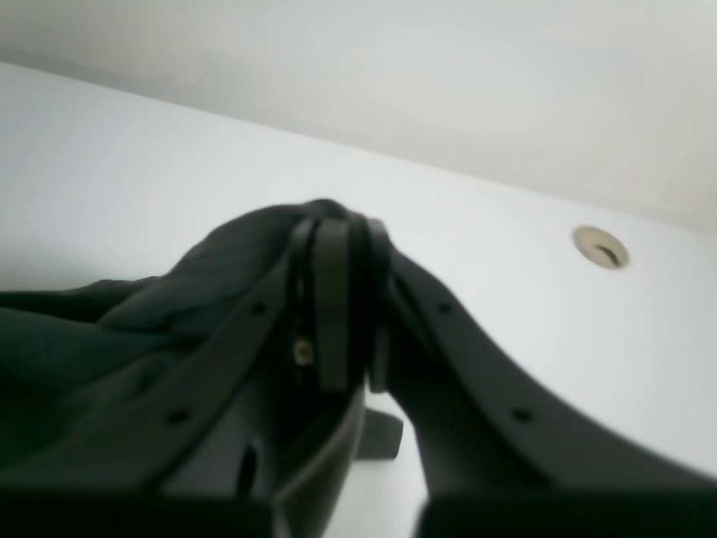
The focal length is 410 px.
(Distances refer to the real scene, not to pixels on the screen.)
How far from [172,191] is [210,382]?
16.12 inches

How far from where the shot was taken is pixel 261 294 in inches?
3.46

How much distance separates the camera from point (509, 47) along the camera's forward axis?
0.481m

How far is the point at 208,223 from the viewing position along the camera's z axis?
0.408 metres

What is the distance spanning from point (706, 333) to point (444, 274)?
30.4 cm

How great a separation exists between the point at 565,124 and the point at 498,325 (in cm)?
30.3

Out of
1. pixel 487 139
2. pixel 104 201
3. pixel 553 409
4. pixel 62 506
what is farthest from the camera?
pixel 487 139

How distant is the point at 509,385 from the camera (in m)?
0.064

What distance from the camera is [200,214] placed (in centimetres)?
41.3

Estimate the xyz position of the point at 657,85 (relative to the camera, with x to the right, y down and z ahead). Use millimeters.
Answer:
(355, -218, 487)

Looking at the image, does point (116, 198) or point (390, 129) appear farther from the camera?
point (390, 129)

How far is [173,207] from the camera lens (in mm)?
411

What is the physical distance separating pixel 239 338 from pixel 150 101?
1.797ft

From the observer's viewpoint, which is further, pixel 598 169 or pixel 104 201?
pixel 598 169

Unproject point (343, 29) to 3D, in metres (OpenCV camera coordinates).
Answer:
(-0.019, -0.287, 0.490)

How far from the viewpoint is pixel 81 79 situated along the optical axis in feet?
1.834

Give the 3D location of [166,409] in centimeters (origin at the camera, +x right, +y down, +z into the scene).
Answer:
(-2.8, 2.0, 5.9)

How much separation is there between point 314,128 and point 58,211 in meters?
0.322

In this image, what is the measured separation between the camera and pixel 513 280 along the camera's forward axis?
0.445 metres

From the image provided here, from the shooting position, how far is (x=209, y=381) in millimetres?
65

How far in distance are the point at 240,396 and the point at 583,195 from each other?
25.31 inches

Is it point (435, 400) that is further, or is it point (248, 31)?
point (248, 31)

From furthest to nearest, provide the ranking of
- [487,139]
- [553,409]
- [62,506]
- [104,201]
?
[487,139] > [104,201] > [553,409] > [62,506]
